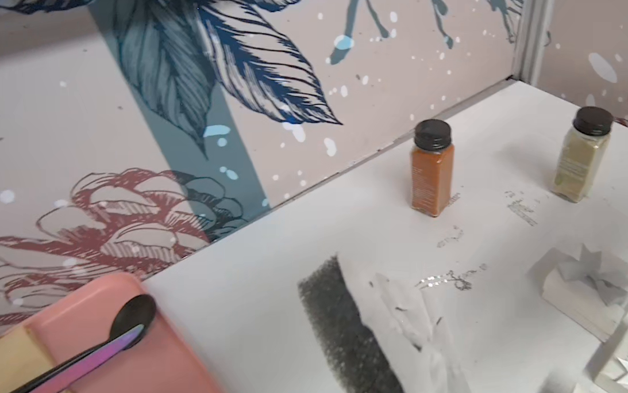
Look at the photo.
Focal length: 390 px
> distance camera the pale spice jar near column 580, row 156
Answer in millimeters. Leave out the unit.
411
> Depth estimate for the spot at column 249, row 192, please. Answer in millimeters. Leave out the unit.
547
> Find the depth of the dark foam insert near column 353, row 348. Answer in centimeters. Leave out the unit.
8.8
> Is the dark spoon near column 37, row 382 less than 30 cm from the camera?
No
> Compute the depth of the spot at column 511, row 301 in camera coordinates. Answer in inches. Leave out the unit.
14.3
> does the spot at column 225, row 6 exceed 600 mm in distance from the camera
No
